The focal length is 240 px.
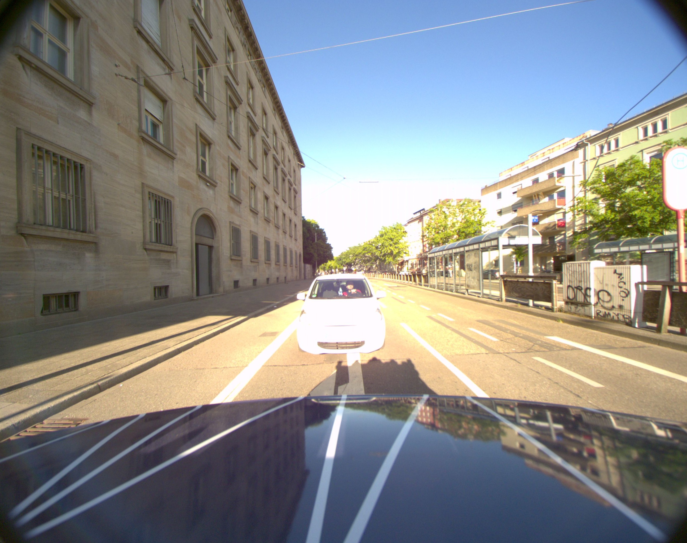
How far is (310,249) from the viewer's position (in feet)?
168

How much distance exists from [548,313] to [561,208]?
32445mm

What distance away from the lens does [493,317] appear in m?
7.85

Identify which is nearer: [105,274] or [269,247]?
[105,274]

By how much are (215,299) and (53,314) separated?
7144 millimetres

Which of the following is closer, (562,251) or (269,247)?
(269,247)

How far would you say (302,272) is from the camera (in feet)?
134

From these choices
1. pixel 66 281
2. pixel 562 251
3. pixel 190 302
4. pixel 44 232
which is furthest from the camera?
pixel 562 251

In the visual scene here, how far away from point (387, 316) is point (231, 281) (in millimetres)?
11301

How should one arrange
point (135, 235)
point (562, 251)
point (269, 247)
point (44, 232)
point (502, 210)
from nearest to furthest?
point (44, 232)
point (135, 235)
point (269, 247)
point (562, 251)
point (502, 210)

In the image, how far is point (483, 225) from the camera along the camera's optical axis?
40.7 m

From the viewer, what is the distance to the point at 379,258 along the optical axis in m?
79.1

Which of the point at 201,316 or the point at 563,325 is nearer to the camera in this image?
the point at 563,325

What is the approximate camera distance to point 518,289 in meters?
8.54

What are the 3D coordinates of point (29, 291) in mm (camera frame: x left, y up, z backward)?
(7431, -414, -5681)

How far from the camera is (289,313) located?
9958mm

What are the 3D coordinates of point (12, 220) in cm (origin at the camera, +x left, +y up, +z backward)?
(746, 119, -541)

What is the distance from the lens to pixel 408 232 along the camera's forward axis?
70116mm

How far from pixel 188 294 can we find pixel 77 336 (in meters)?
5.48

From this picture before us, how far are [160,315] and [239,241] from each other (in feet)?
29.4

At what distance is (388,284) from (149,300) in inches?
842

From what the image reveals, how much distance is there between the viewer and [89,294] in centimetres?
699

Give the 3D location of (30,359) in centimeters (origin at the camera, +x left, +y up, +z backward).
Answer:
(581, -157, -446)
